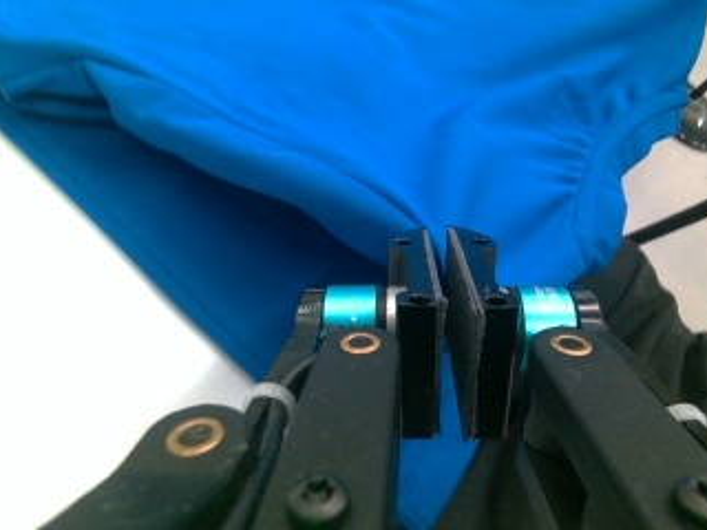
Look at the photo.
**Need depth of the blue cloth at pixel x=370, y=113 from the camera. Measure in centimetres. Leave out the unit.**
18.0

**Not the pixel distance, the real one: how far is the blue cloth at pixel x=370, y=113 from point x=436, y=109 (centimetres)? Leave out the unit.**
3.2

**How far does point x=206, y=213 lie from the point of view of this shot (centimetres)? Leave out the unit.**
14.2

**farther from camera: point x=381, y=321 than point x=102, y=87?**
nope

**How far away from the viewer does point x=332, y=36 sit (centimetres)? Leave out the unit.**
19.3

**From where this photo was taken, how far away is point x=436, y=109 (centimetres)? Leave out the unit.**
19.4

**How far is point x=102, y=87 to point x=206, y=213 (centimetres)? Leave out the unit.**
4.0

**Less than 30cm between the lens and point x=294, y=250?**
yep

